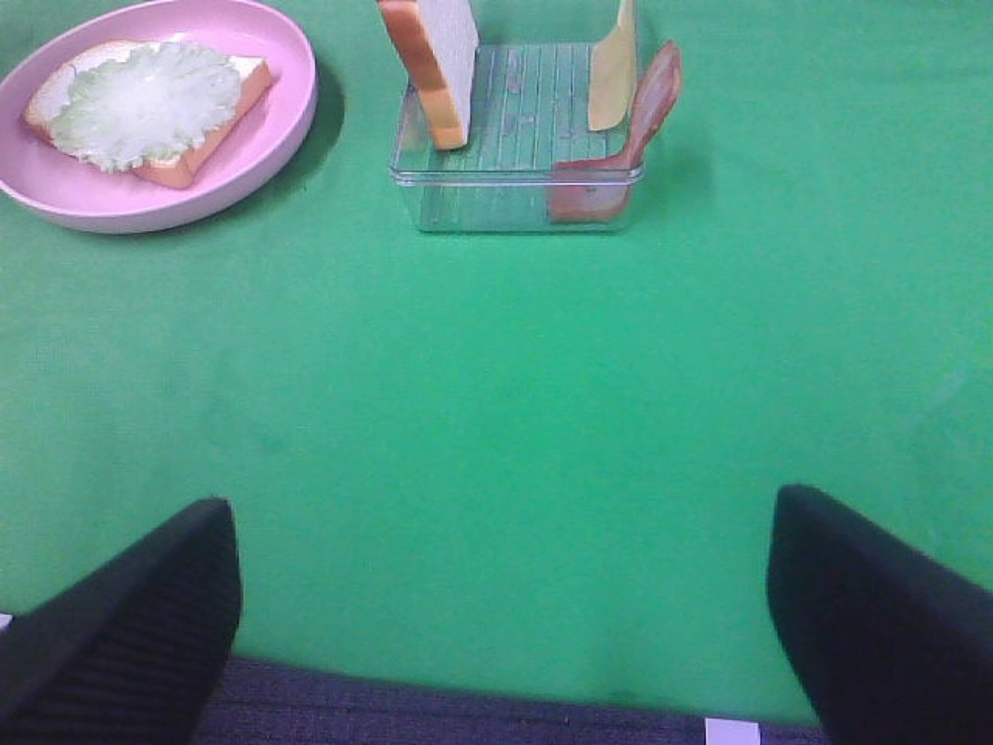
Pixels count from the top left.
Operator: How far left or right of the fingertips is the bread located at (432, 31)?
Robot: Left: 27 mm.
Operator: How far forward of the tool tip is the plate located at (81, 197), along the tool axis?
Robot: Roughly 370 mm.
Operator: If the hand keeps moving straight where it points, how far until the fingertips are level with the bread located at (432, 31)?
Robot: Roughly 350 mm.
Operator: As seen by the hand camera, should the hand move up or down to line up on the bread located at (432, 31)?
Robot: Up.
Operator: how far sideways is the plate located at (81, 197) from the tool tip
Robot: Left: 239 mm.
